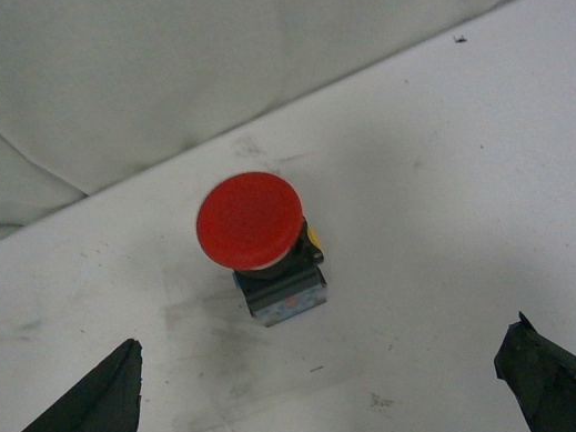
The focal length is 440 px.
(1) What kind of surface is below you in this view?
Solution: It is a flat, whitish surface with some smudges and scuff marks.
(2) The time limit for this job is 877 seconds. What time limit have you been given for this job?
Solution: The time limit for this job is 877 seconds.
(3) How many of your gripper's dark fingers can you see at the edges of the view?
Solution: Two fingers
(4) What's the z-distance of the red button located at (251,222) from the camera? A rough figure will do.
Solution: 154 millimeters
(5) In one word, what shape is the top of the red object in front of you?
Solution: Round
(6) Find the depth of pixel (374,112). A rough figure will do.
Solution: 262 millimeters
